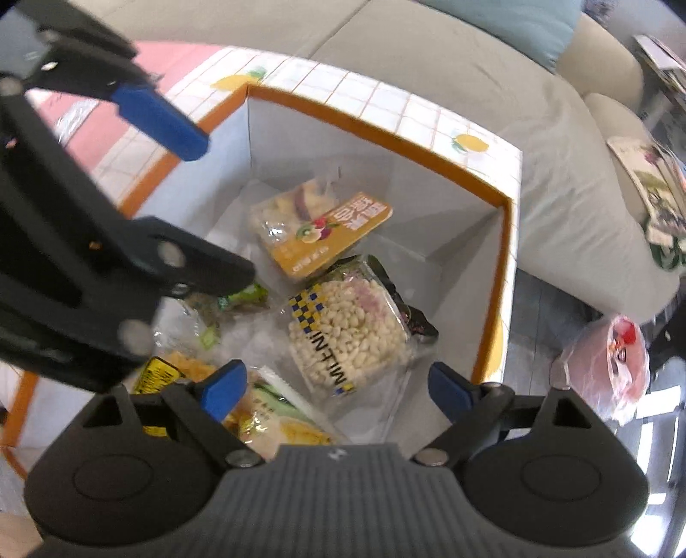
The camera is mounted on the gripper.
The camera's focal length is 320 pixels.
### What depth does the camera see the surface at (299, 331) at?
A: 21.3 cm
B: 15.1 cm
A

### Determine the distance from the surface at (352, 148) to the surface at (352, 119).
2.3 cm.

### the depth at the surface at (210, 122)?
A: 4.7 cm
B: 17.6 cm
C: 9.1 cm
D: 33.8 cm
B

